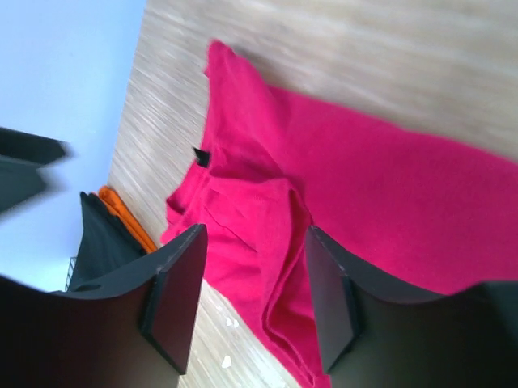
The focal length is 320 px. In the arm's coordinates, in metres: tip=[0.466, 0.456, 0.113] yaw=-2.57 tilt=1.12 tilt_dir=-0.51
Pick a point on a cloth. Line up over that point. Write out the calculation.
Cloth: at (423, 205)
Going straight down, the gripper lands at: (336, 225)
Offset right in the picture ≈ 0.051 m
Offset up in the picture ≈ 0.013 m
Picture right, in the arm's axes = (cos(yaw), sin(yaw)) = (cos(-2.57), sin(-2.57)) = (-0.841, -0.541)
Picture up, in the arm's axes = (-sin(yaw), cos(yaw)) = (0.541, -0.841)
Move = offset right · picture right + offset up · picture up = 0.051 · (-0.841, -0.541) + 0.013 · (0.541, -0.841) = (-0.036, -0.039) m
New position = tip + move = (0.466, 0.456) + (-0.036, -0.039) = (0.430, 0.417) m
Length of the move = √((-0.036)² + (-0.039)²) = 0.053 m
Lined up to begin with (within 0.02 m)? 0.053 ≥ 0.02, so no
